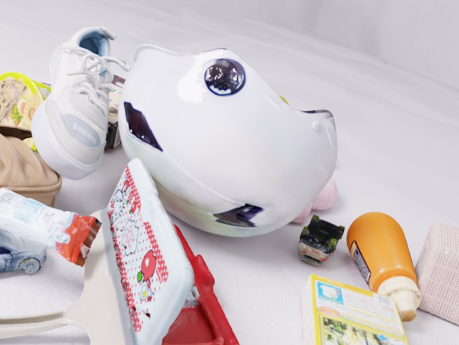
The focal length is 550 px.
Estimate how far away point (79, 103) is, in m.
0.58
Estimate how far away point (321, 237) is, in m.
0.64
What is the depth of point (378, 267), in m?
0.57
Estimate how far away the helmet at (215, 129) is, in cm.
61.1
